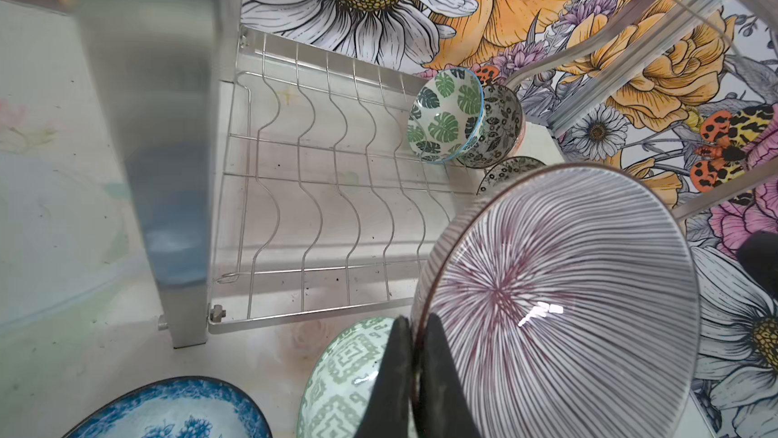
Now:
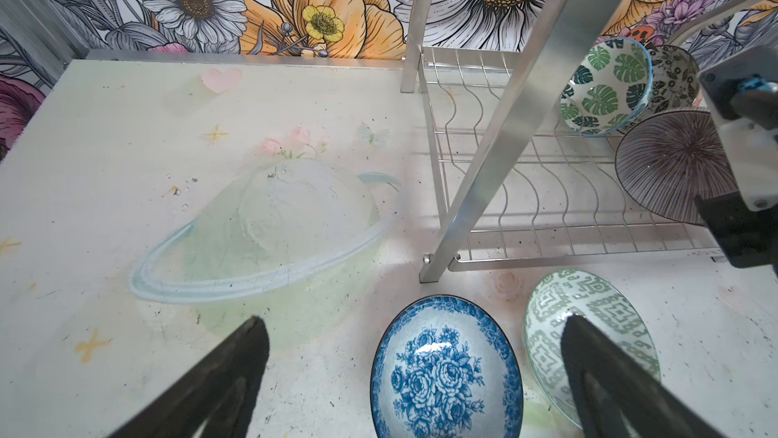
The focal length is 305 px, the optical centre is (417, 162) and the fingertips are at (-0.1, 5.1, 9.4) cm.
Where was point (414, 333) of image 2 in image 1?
out of view
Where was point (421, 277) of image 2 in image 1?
[175, 340]
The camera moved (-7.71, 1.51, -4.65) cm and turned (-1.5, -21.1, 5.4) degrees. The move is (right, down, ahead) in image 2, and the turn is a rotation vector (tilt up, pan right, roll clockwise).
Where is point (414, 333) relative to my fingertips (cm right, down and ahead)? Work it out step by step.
Same point in image 1: out of view, so can't triangulate
Depth by eye ≈ 27.9 cm
Right of the camera ≈ -0.2 cm
Down from the camera ≈ 14.6 cm
Offset = (right, down, depth) - fingertips = (-0.2, 14.6, 27.9) - (-0.1, 5.1, 9.4) = (-0.1, 9.5, 18.5) cm
Would the fingertips close on that exact spot? no
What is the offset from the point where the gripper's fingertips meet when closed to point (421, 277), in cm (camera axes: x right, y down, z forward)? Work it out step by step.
Same point in image 1: (175, 340)
Lens distortion: small
With the camera's turn undone = (175, 340) rotated by (1.5, 21.1, -5.4) degrees = (337, 313)
Parallax in x = 337 - 421 = -84 px
Pixels from centre = 337 - 417 = -80 px
Depth = (focal length * move right - pixels from centre * move ahead) / parallax = (305 * (-7.71) - (-80) * (-4.65)) / (-84) = (-2351.55 - 372) / (-84) = -2723.55 / (-84) = 32.4 cm
Right of the camera ≈ 0.5 cm
Down from the camera ≈ 11.4 cm
Offset = (right, down, depth) - fingertips = (0.5, 11.4, 32.4) - (-0.1, 5.1, 9.4) = (0.6, 6.3, 23.0) cm
Would the fingertips close on that exact spot? no
